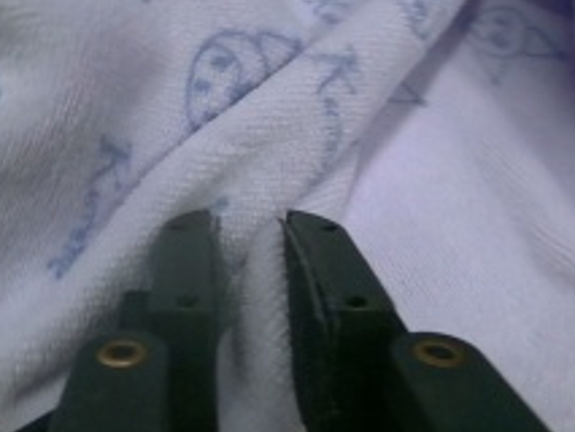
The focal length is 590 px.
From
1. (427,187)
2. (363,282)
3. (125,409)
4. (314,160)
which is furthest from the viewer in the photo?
(427,187)

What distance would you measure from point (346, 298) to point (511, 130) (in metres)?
0.117

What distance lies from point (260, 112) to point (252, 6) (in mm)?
31

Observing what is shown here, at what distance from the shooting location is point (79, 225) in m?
0.092

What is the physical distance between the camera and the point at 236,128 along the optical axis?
0.102 meters

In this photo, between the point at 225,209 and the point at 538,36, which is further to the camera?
the point at 538,36

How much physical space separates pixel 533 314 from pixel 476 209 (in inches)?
1.15

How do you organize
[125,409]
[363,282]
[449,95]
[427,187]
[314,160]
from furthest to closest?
[449,95]
[427,187]
[314,160]
[363,282]
[125,409]

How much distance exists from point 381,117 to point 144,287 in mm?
95

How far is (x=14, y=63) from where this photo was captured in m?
0.086

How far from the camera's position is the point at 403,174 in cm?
15.1

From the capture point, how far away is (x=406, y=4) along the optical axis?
0.143 meters

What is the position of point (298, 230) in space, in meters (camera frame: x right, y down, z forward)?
(0.001, 0.002, 0.097)

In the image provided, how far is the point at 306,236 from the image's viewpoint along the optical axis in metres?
0.095

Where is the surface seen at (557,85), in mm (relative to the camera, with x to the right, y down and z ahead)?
(80, -39, 191)

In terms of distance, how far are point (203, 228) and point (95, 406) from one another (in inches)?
1.57

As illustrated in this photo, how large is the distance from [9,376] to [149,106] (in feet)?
0.165

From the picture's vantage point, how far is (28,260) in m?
0.088

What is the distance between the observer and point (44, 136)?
8.6 cm

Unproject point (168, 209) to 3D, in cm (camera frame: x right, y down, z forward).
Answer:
(-2.0, -0.1, 9.5)

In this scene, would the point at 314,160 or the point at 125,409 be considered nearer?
the point at 125,409

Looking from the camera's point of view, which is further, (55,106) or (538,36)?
(538,36)

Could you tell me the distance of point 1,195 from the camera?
8.4 centimetres
